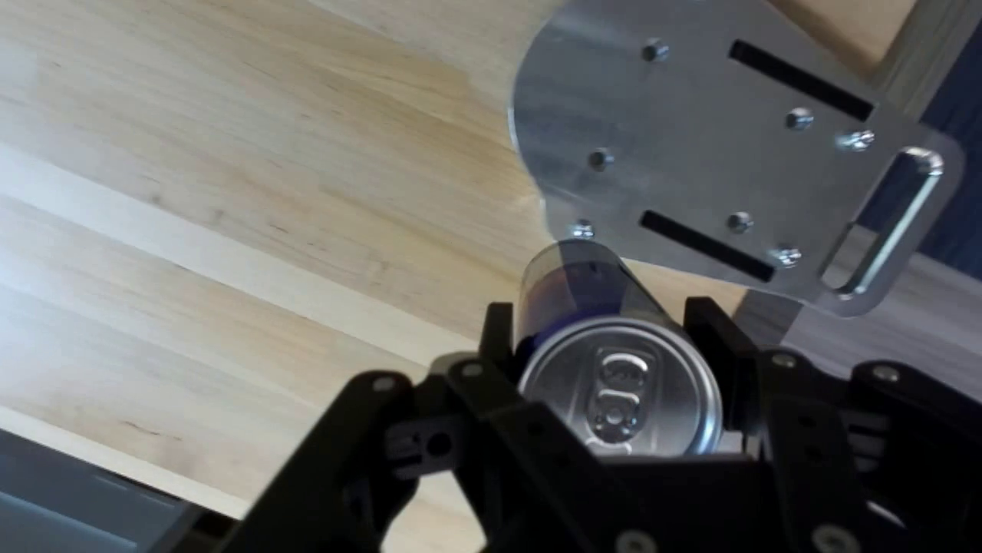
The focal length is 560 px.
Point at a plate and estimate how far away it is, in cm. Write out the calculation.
Location: (697, 161)
Endpoints: (515, 77), (947, 203)
Size in pixels = √((947 - 515)² + (203 - 77)²) = 450 px
Real size ≈ 28.2 cm
Depth = focal length · real size / size in pixels = 560 · 28.2 / 450 = 35.1 cm
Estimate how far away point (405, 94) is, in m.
0.368
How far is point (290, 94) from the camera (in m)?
0.371
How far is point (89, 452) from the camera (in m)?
0.447
